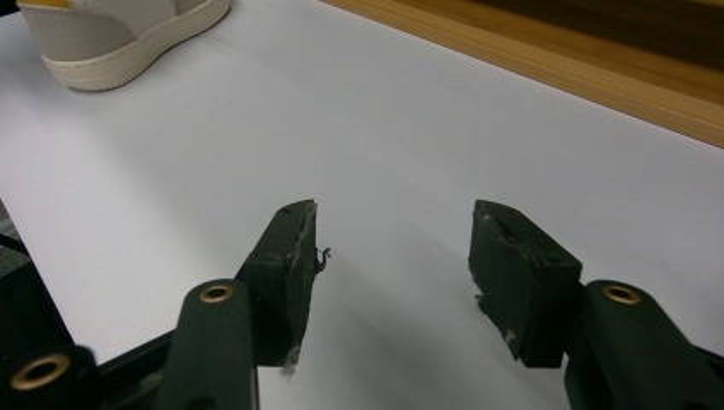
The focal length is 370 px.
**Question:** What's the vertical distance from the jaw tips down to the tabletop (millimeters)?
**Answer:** 47

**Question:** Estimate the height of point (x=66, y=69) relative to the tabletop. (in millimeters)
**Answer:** 19

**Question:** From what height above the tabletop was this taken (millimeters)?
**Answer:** 138

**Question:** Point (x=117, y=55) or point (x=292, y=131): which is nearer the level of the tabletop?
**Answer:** point (x=292, y=131)

